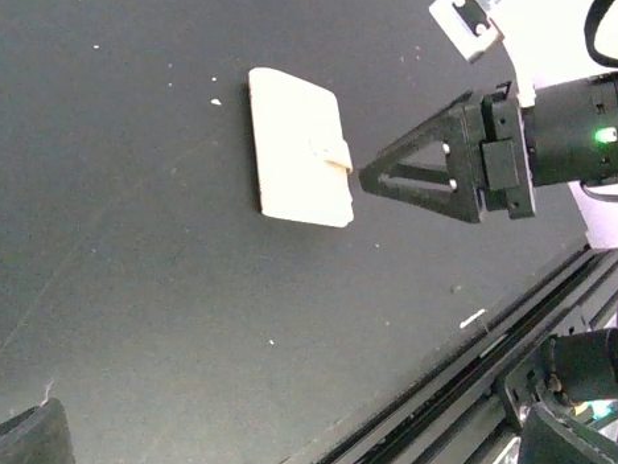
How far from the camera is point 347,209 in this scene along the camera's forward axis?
1.226 feet

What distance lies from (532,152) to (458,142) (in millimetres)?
41

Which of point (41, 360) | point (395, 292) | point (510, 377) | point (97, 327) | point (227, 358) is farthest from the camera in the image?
point (510, 377)

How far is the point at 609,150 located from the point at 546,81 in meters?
0.525

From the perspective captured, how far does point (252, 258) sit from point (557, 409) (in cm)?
33.2

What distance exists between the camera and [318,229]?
0.366 m

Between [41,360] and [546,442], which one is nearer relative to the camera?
[546,442]

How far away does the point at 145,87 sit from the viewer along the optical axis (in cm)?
31.1

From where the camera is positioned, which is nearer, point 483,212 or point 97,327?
point 97,327

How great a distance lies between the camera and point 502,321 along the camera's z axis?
49.0 cm

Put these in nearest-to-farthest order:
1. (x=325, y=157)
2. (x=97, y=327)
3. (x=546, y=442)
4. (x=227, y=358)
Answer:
(x=546, y=442), (x=97, y=327), (x=227, y=358), (x=325, y=157)

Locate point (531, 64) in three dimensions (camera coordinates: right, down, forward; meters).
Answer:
(0.314, -0.236, 0.748)

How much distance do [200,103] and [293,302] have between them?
140 millimetres

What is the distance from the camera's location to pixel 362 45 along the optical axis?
0.476 metres

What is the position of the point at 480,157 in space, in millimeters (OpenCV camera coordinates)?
(92, -40, 284)

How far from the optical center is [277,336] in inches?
12.39

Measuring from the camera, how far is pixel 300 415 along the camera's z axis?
12.04 inches

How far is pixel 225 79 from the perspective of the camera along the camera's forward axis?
0.354 meters

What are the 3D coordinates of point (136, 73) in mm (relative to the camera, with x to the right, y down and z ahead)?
(-103, -95, 310)

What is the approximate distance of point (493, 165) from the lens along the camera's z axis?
27.8cm

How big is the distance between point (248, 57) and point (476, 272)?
27.3 centimetres

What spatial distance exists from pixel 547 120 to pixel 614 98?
32 mm

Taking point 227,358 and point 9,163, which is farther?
point 227,358
